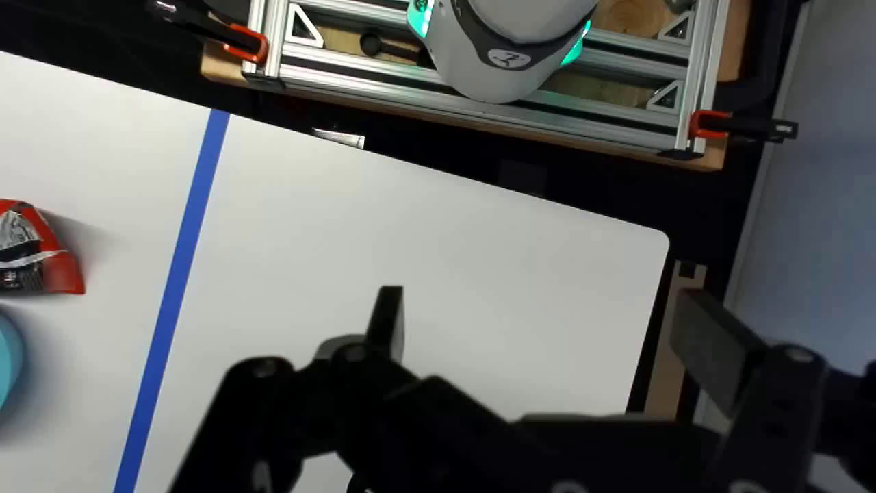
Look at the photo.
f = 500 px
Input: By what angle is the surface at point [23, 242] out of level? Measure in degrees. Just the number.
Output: 12
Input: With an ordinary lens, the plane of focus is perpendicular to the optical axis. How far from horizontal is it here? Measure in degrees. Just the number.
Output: 6
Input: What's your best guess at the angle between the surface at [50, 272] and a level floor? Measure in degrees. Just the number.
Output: 33
